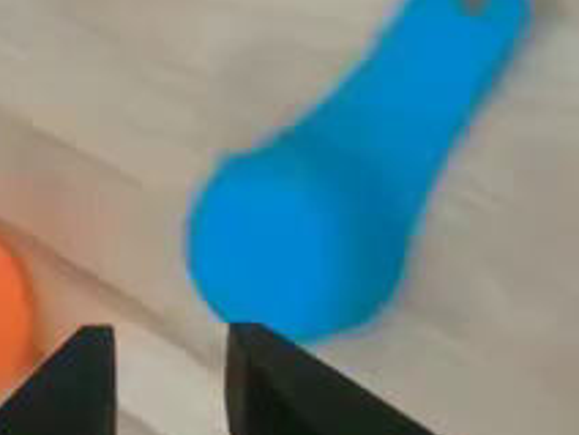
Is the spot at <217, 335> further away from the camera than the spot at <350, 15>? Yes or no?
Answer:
yes
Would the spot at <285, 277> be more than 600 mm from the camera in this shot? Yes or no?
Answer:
no
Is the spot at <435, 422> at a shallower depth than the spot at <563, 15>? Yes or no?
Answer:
no
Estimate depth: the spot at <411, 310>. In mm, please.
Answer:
282
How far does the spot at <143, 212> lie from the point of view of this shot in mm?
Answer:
323
